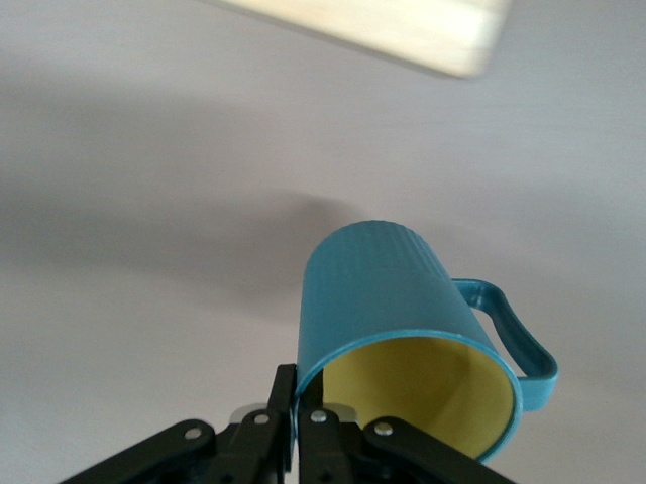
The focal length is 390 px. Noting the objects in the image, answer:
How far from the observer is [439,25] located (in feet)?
0.777

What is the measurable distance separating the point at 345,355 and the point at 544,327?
20.9 centimetres

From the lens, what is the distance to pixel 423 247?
19.0 centimetres

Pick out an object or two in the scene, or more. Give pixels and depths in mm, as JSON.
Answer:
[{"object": "cup", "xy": [410, 328], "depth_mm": 127}]

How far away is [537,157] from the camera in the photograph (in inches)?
11.00

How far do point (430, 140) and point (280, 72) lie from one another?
113 millimetres

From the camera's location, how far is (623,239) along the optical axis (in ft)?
0.989

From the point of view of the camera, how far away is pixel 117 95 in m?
0.256

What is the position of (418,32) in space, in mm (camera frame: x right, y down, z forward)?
(57, -129, 238)

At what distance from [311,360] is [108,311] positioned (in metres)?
0.238

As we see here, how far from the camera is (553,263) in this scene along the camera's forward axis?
0.307m

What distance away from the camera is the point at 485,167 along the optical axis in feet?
0.923

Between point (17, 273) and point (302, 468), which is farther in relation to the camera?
point (17, 273)

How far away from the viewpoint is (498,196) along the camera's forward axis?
0.946 feet

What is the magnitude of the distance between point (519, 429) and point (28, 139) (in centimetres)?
46.4

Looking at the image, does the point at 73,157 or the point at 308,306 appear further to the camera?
the point at 73,157

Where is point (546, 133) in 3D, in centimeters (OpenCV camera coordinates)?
(15.6, -7.8, 27.4)

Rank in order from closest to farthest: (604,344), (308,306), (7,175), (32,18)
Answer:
(308,306), (32,18), (7,175), (604,344)
